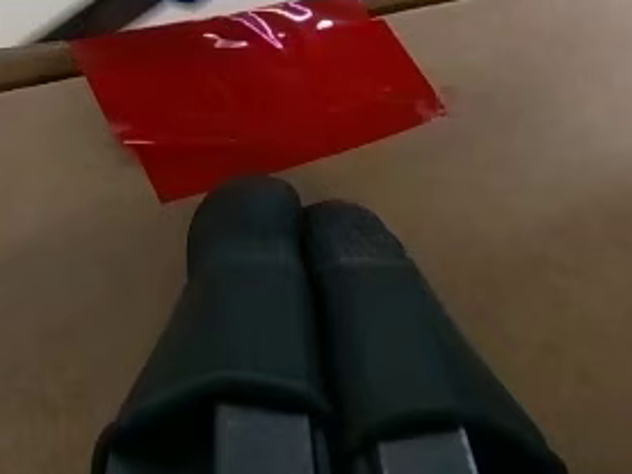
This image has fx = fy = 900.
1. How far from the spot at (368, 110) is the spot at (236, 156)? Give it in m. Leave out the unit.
0.023
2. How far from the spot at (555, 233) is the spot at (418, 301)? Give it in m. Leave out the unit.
0.052
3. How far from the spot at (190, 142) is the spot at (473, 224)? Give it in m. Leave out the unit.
0.039
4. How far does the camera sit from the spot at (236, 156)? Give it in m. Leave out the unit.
0.120
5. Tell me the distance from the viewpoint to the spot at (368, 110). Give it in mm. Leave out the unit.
132
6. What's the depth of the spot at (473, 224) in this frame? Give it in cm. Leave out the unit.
12.1
